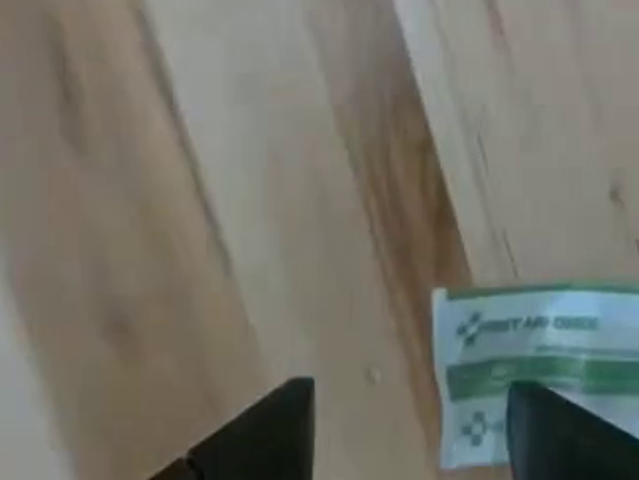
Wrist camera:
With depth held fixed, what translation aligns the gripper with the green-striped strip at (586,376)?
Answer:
right 3.3 cm, up 0.0 cm
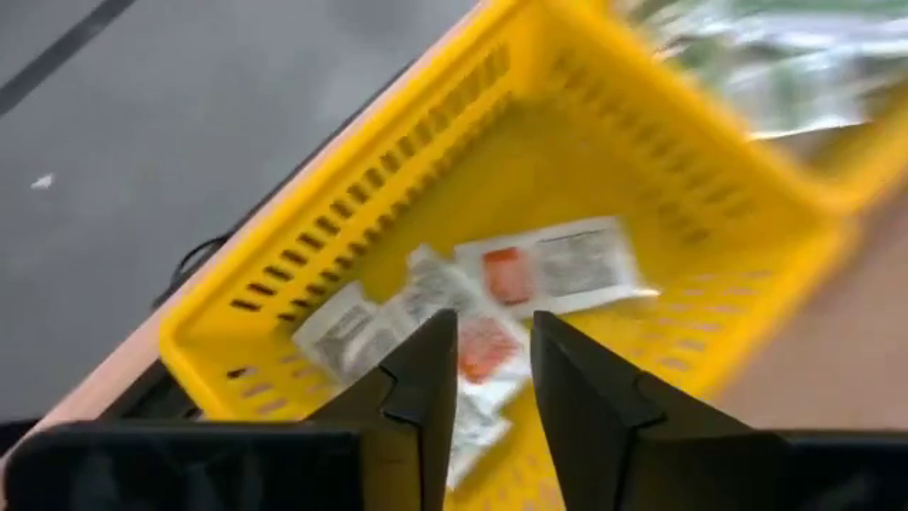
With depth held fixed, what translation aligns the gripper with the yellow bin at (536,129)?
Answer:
right 2.0 cm, up 4.2 cm
